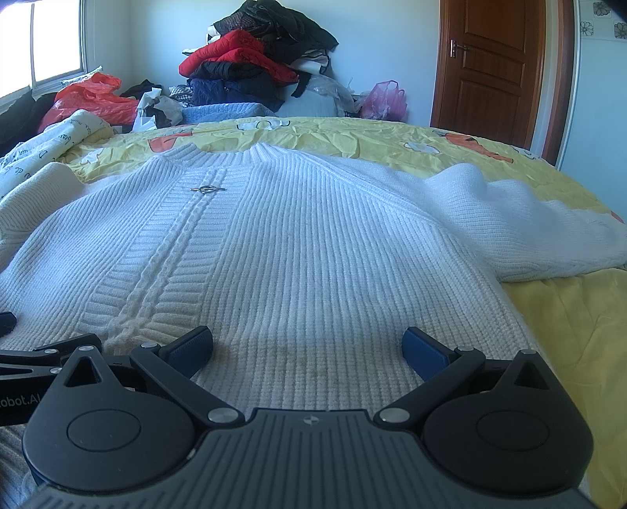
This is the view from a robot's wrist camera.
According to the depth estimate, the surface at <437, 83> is 165 centimeters from the camera.
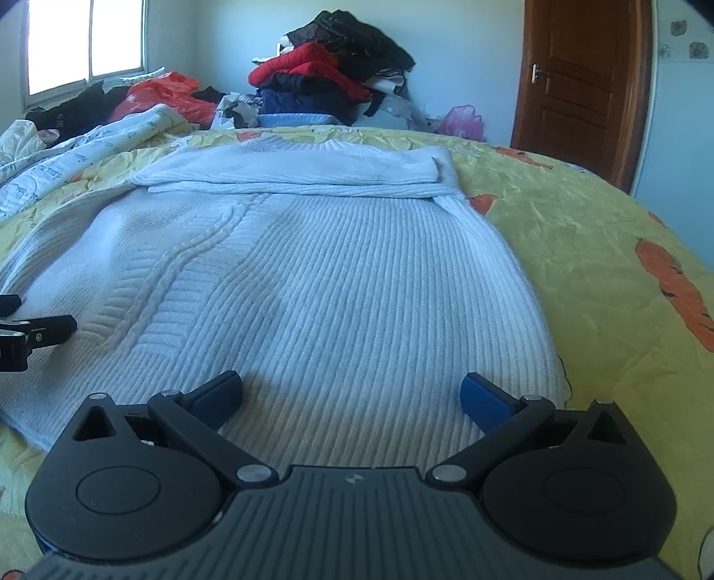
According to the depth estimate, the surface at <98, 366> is 13 centimeters from the camera.
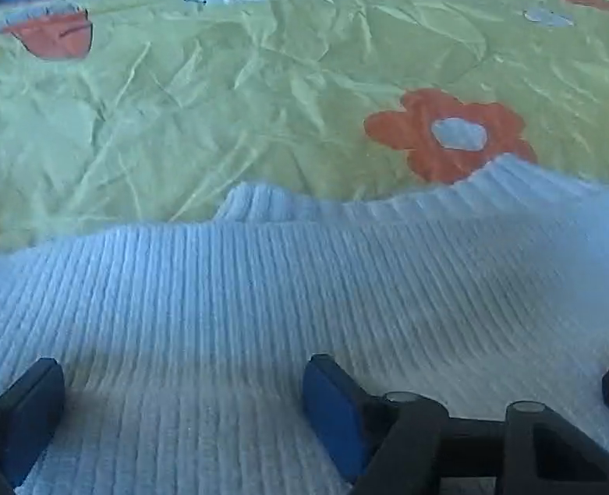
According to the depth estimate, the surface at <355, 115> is 31 centimeters from the camera.
